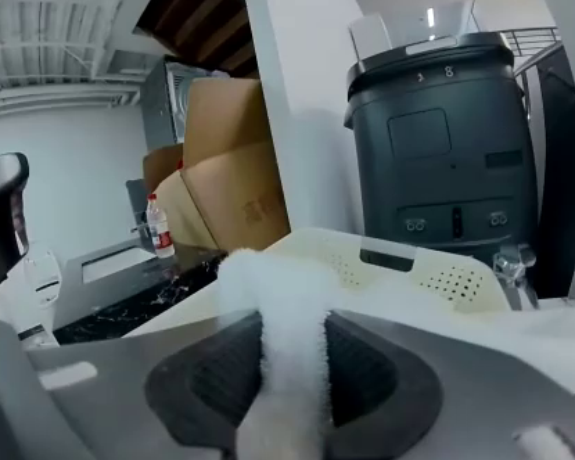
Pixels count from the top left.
(1) Give me the range from the camera to point (114,179).
Solution: That's 2284 millimeters.
(2) Point (401,226) closer than 1000 millimeters to the lens?
Solution: Yep.
(3) Report the depth value at point (186,248).
Solution: It's roughly 752 millimeters from the lens.
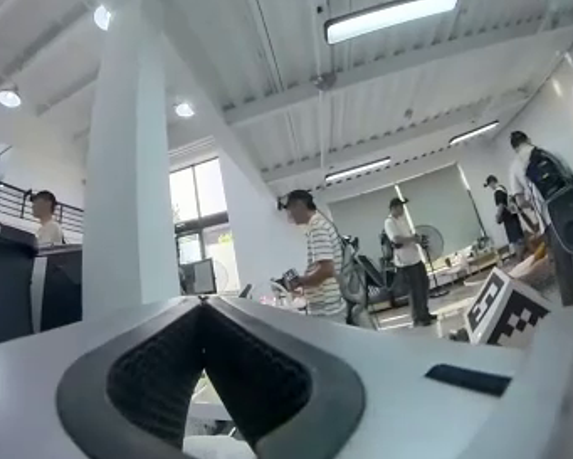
(4) Give me the range from the camera to point (136,256).
Solution: That's 618 millimeters.
(5) Point (242,148) closer than 1300 millimeters to the lens?
Solution: Nope.
(6) Report the depth value at point (271,256).
Solution: It's roughly 5863 millimeters from the lens.
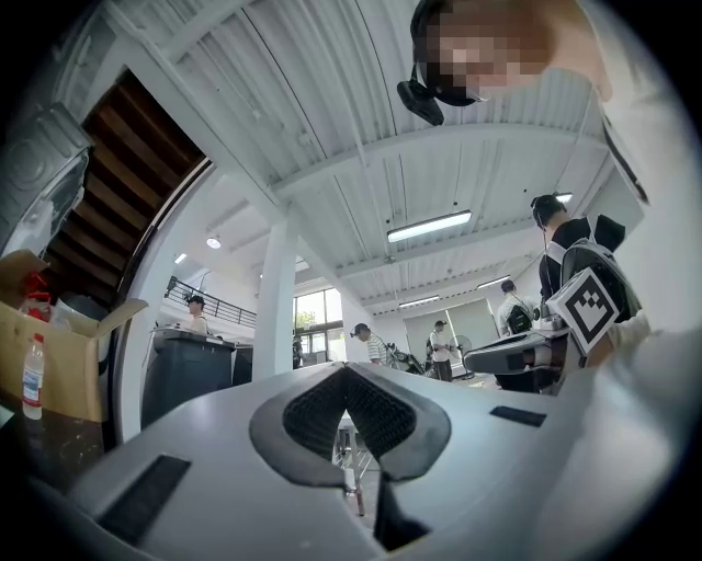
(7) Give me the range from the camera to point (279,216).
Solution: That's 1718 millimeters.
(8) Point (315,129) closer than 480 millimeters to the lens?
Solution: Nope.
(9) Report the depth value at point (296,151).
Solution: It's roughly 1360 millimeters from the lens.
